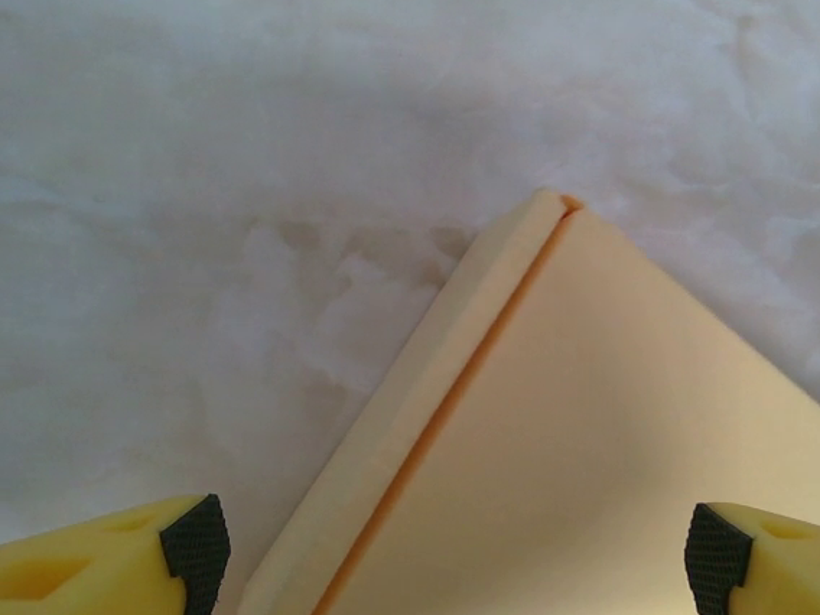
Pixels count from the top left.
Operator: Tell me whether the jaws would still fall short of the box at <608, 446> once pushed 4 cm along their axis.
Options: No | Yes
Robot: No
Operator: How far is the box at <608, 446> displaced sideways from the gripper fingers?
Options: 2.9 cm to the right | 2.9 cm to the left
Robot: 2.9 cm to the right
